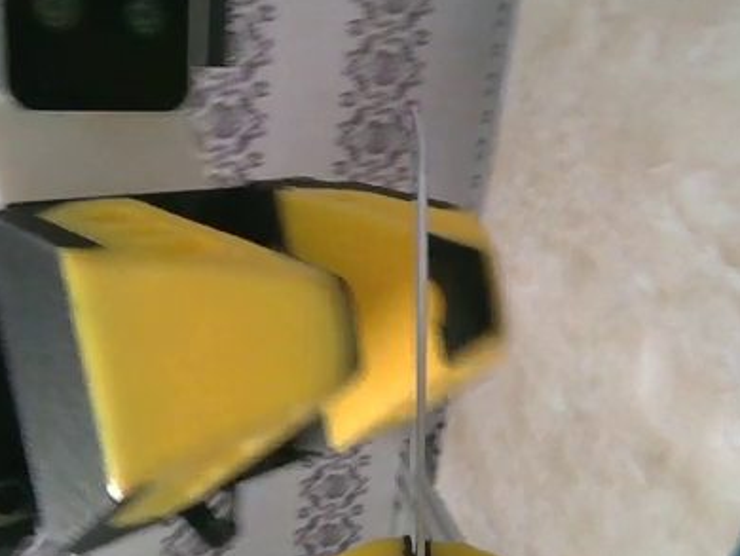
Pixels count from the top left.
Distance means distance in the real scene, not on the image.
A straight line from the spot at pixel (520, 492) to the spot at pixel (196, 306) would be 45.7 centimetres long.
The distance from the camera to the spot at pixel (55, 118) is 16.2 centimetres.
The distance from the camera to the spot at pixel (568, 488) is 45.5 centimetres.
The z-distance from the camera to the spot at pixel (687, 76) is 36.4 centimetres.
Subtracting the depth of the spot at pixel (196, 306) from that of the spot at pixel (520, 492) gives 41.3 centimetres.
